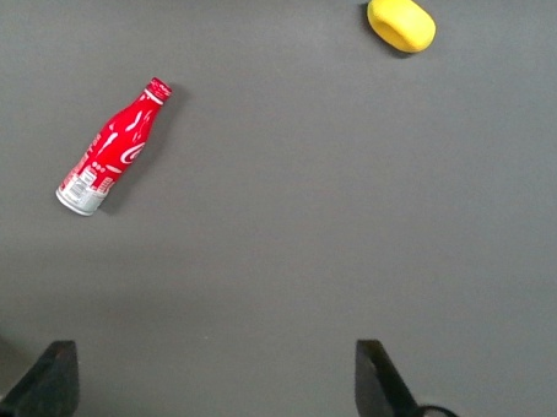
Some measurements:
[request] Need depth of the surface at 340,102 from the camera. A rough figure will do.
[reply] around 23 inches
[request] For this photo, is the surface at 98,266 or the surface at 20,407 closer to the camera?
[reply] the surface at 20,407
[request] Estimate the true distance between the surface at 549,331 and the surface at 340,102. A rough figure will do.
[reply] around 17 inches
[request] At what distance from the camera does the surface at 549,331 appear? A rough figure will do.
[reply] around 26 inches
